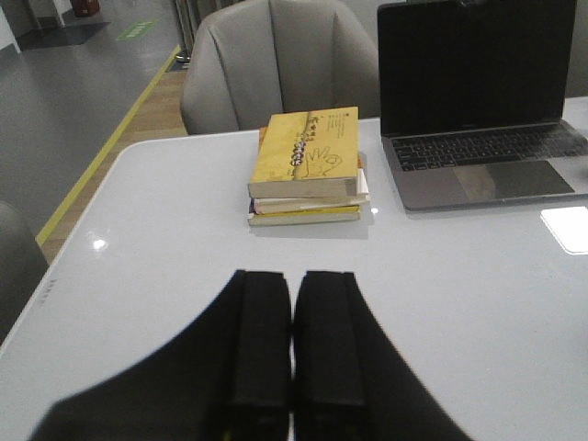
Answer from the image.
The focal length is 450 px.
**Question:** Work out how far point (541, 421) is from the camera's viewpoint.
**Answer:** 0.372 meters.

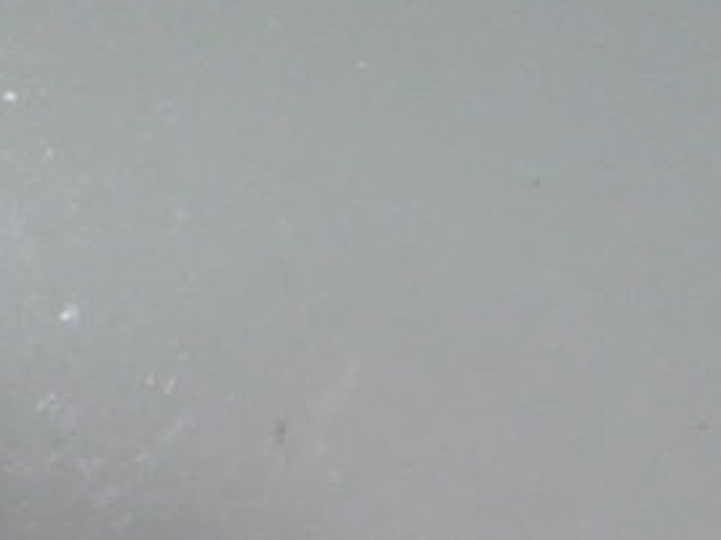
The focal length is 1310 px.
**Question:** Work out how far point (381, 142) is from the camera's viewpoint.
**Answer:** 0.378 meters.

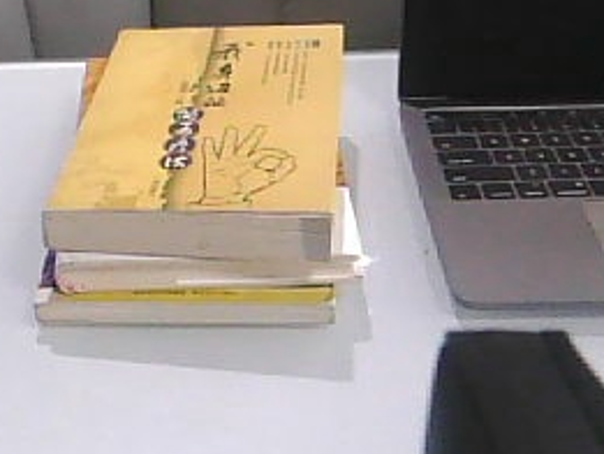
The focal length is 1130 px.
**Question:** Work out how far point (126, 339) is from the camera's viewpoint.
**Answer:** 0.578 meters.

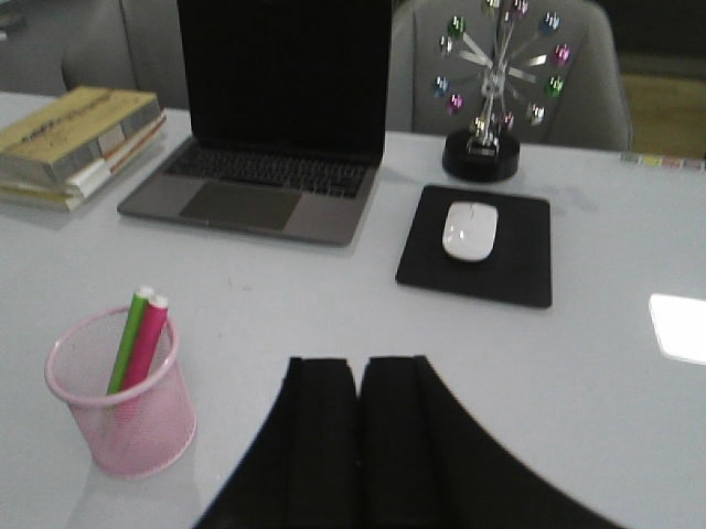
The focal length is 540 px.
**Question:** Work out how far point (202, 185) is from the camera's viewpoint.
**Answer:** 0.732 meters.

